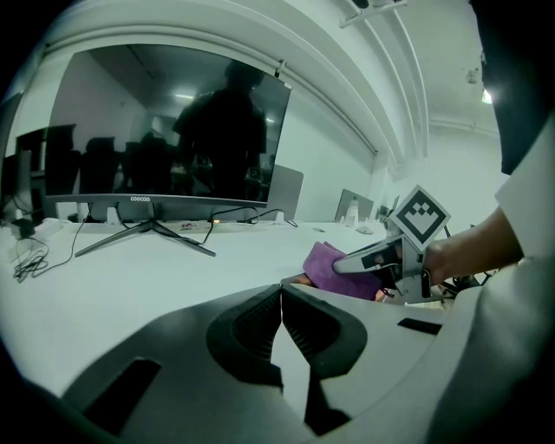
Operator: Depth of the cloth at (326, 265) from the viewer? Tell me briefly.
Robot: The camera is 0.231m from the cloth at (326, 265).
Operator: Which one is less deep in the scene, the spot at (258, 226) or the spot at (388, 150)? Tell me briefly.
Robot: The spot at (258, 226) is nearer.
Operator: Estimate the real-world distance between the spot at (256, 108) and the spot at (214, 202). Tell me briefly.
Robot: Close to 0.248m.
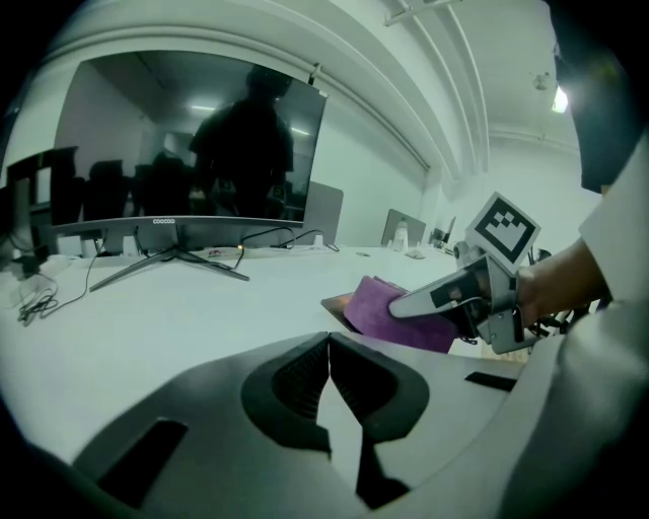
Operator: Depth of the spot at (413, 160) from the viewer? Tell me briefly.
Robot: The camera is 1.360m from the spot at (413, 160).
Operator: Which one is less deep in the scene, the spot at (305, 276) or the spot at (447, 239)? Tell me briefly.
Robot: The spot at (305, 276) is nearer.
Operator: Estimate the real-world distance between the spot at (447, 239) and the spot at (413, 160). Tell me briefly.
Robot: Close to 1.097m.
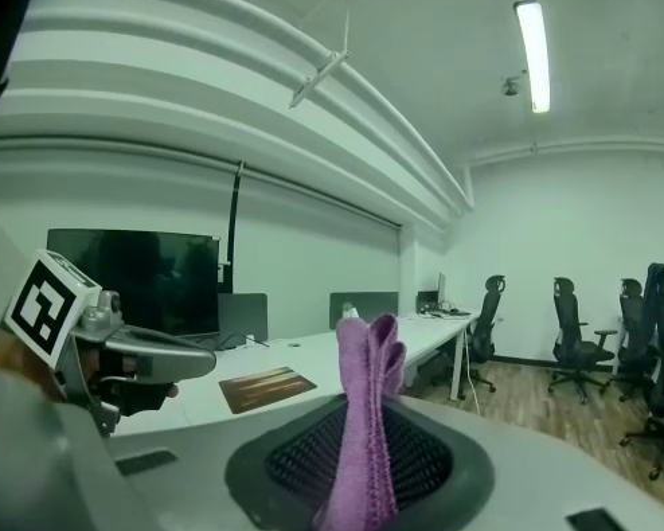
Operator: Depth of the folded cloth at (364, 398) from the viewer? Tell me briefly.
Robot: The camera is 0.089m from the folded cloth at (364, 398).
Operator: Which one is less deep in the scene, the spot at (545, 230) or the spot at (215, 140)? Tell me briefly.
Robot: The spot at (215, 140) is nearer.
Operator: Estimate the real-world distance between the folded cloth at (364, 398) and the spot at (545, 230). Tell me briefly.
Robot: Close to 3.132m.
